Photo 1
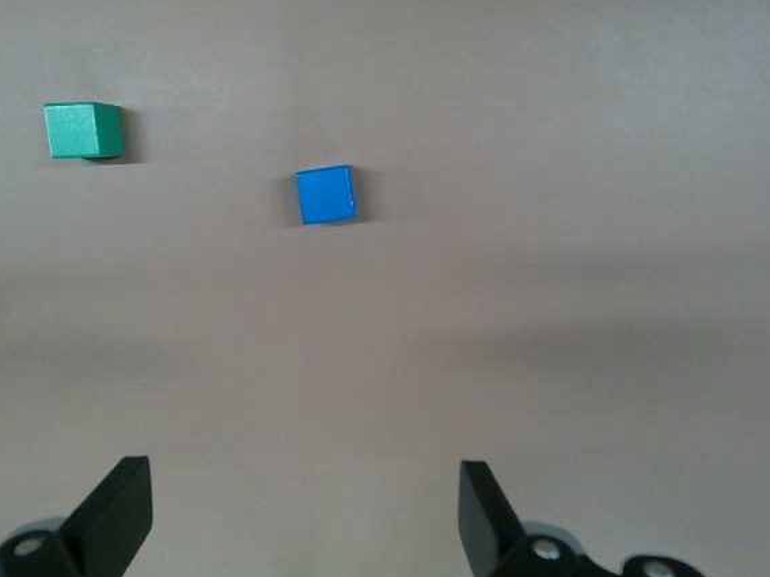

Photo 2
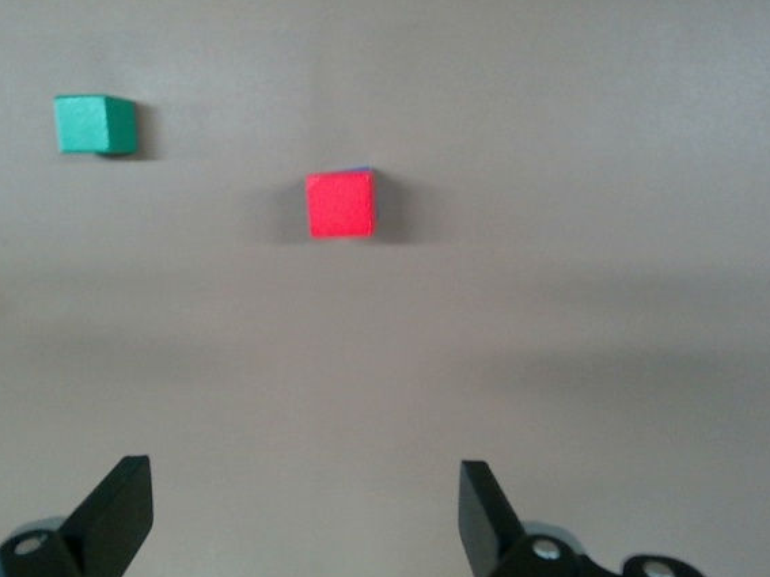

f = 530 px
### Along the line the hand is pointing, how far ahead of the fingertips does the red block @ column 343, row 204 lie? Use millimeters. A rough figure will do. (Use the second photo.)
257 millimetres

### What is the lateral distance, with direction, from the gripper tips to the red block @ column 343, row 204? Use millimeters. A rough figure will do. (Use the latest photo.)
right: 11 millimetres

